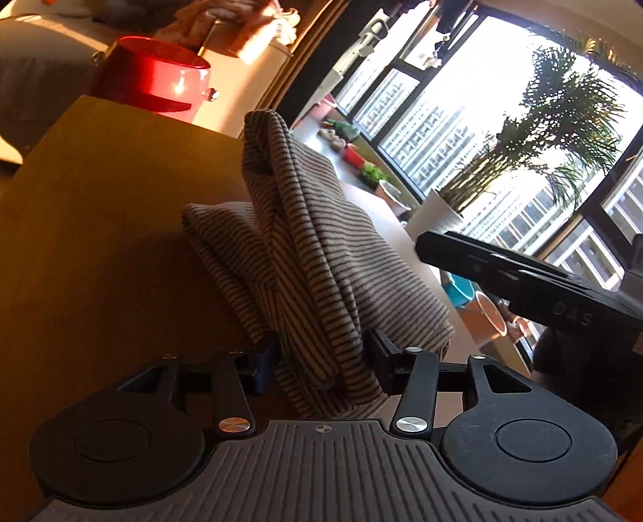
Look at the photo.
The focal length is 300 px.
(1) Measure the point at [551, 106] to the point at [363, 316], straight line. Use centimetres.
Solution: 215.2 centimeters
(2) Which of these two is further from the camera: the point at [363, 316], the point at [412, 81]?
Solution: the point at [412, 81]
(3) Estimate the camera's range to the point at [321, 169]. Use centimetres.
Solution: 18.7 centimeters
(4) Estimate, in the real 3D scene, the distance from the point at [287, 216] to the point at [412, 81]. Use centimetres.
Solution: 326.9 centimeters
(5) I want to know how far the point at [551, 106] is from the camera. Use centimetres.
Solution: 130.9 centimeters
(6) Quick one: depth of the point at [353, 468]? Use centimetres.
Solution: 4.9 centimeters
